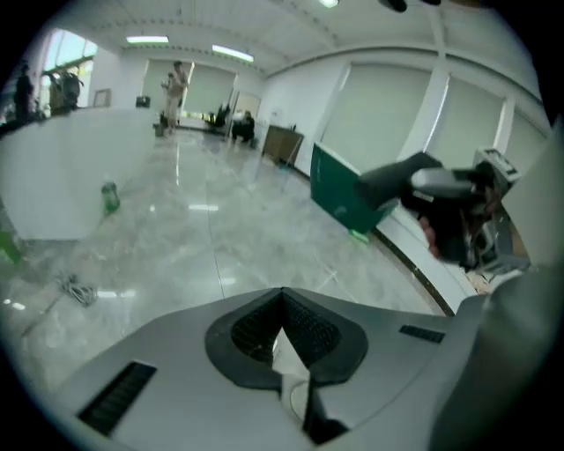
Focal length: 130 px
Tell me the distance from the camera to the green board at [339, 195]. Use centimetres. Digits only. 136.8
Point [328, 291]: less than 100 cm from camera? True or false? True
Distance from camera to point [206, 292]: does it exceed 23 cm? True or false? True
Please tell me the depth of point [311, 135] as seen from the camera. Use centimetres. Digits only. 243.4
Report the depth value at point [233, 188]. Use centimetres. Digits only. 119.2
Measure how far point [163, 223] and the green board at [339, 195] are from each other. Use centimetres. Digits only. 153.5
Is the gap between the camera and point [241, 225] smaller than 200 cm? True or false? True
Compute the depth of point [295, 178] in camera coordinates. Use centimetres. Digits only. 234.8
